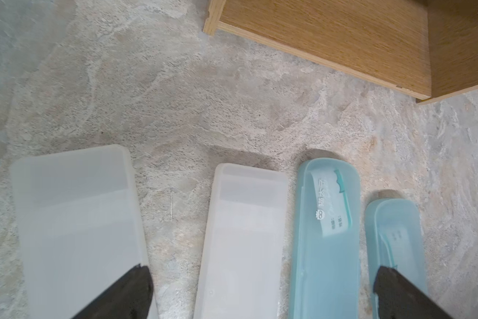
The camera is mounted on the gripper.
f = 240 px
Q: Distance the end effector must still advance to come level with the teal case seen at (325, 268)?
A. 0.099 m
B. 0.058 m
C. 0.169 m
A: A
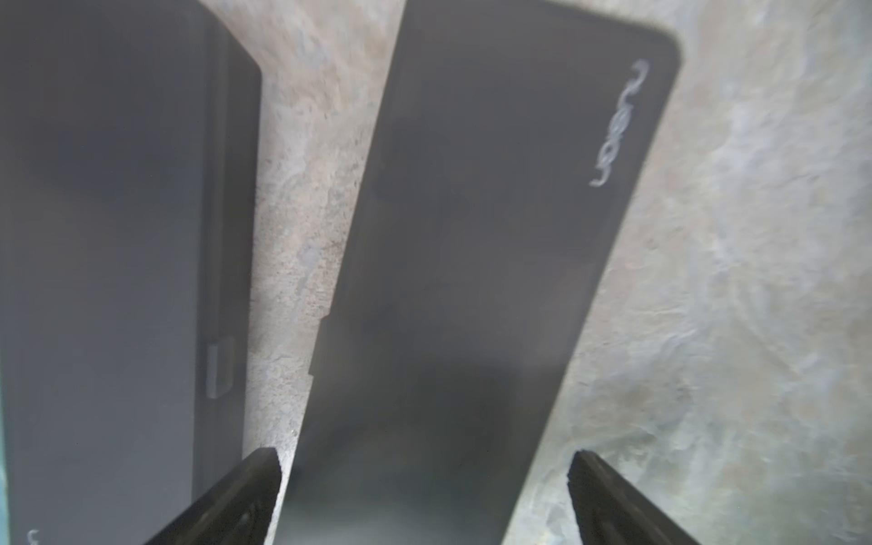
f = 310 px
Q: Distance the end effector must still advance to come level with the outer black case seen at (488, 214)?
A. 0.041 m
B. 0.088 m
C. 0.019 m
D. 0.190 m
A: A
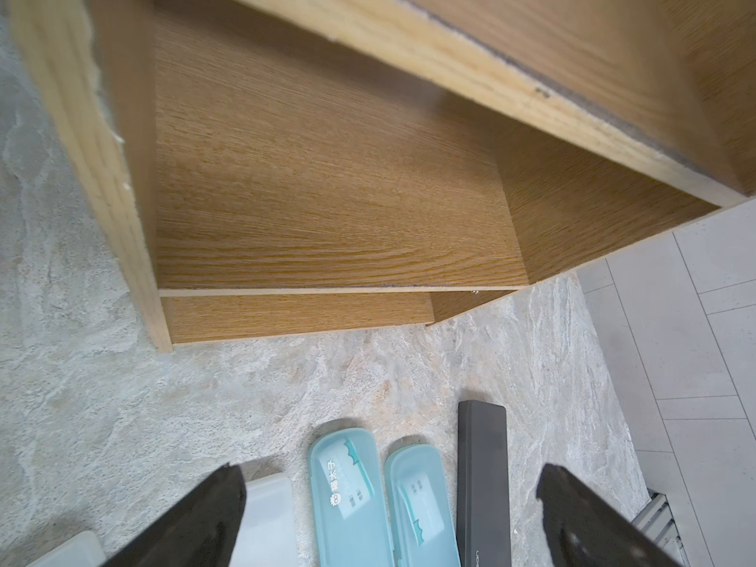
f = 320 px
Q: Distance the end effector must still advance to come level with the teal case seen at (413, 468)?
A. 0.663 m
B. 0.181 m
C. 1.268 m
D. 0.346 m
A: B
